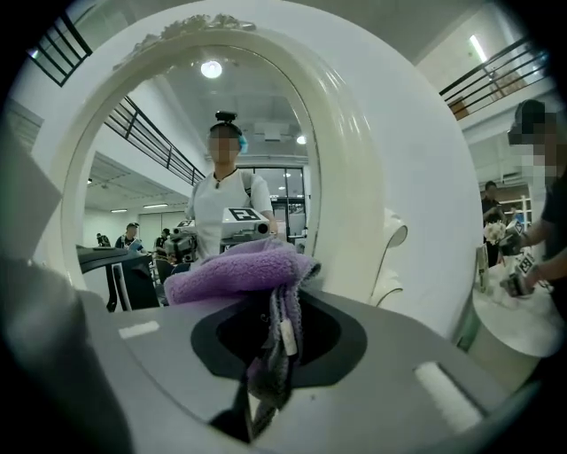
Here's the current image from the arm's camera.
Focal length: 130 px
<question>Between the surface at (274, 118) and the surface at (356, 212), what's closest to the camera?</question>
<answer>surface at (356, 212)</answer>
<question>Quick check: how far is the surface at (292, 129) from the surface at (274, 118), in metres? Number only.</question>
<answer>0.96</answer>
<question>How far does the camera sit from the surface at (265, 115), in metres? Number only.</question>
<answer>4.10</answer>
<question>How far does the camera sit from the surface at (221, 286), in metres? Number only.</question>
<answer>0.09</answer>
<question>i need the depth for the surface at (292, 129)
(in metres) Number only.</question>
<answer>4.87</answer>
<question>Say the depth of the surface at (275, 180). (in metres) Number only.</question>
<answer>6.29</answer>
